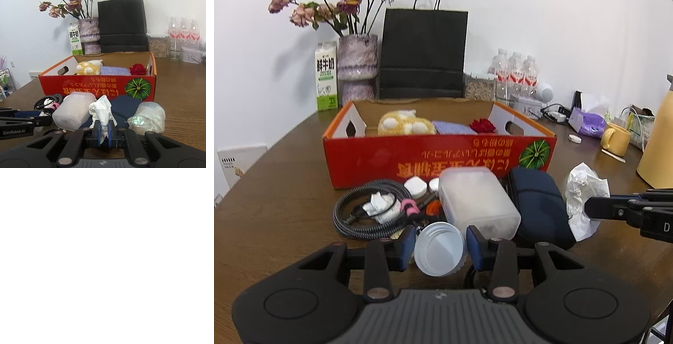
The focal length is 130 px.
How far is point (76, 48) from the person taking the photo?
2.663 feet

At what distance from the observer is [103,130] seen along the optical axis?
0.12 meters

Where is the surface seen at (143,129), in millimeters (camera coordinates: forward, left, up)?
(173, -58, -65)

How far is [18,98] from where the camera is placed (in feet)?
1.33

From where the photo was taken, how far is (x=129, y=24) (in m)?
0.60

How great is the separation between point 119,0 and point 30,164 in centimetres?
71.7

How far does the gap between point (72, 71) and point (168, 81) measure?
0.36 meters

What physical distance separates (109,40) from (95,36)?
94 mm

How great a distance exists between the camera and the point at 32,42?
1.09m

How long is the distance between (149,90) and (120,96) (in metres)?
0.07

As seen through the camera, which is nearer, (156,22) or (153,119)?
(153,119)

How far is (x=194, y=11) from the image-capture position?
1.637ft

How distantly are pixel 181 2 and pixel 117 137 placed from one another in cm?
77.5

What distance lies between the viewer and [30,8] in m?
0.93

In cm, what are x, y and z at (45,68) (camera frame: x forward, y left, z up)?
(117.3, 56.2, 15.5)

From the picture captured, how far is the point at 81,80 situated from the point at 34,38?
105.9 cm

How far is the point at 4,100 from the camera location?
41.4cm

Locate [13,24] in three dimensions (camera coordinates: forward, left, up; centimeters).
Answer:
(110.3, 103.2, 70.8)

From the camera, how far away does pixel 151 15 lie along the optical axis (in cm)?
62.6

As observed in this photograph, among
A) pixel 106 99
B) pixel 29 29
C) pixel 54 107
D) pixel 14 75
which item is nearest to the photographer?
pixel 106 99

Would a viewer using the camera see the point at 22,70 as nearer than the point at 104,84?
No

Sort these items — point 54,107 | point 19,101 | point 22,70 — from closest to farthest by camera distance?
point 54,107, point 19,101, point 22,70
